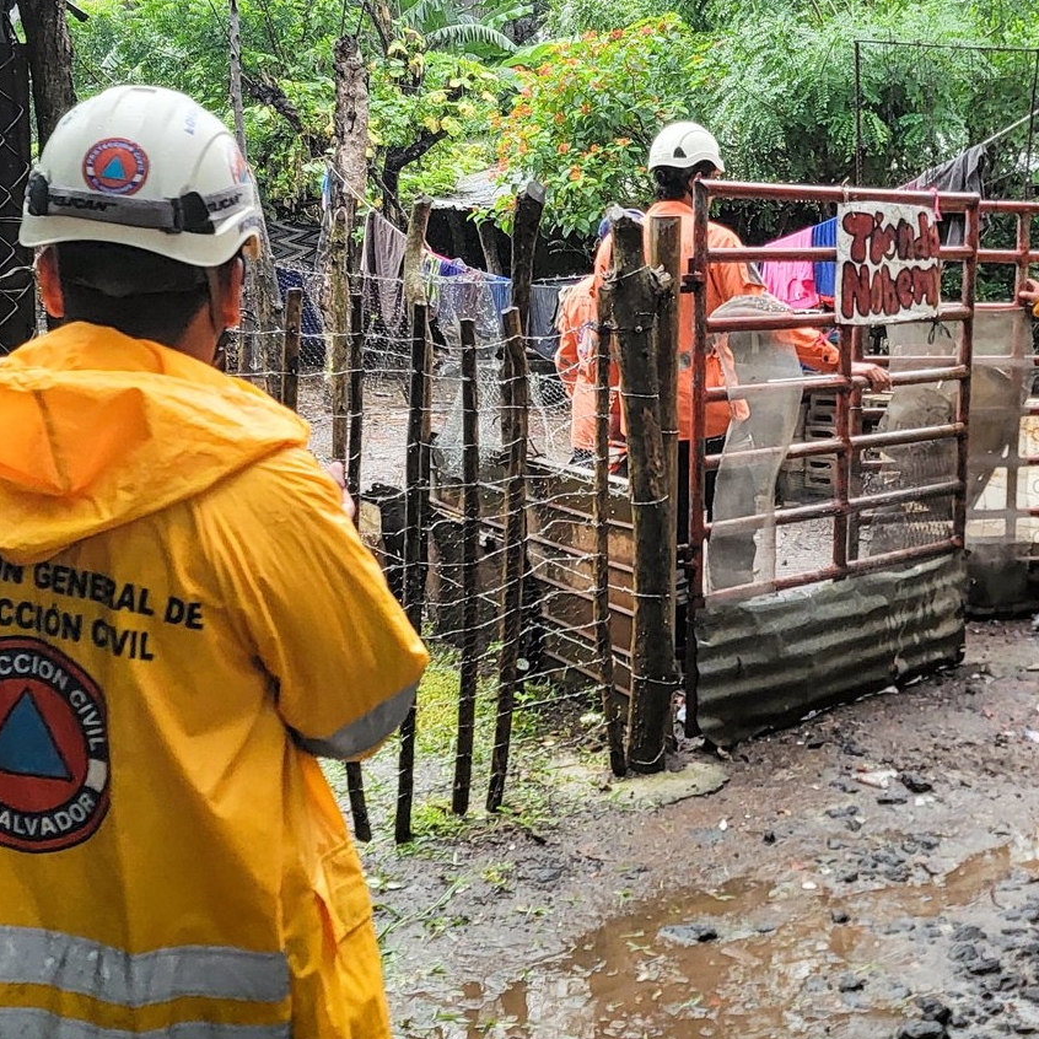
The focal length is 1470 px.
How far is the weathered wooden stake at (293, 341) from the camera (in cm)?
418.0
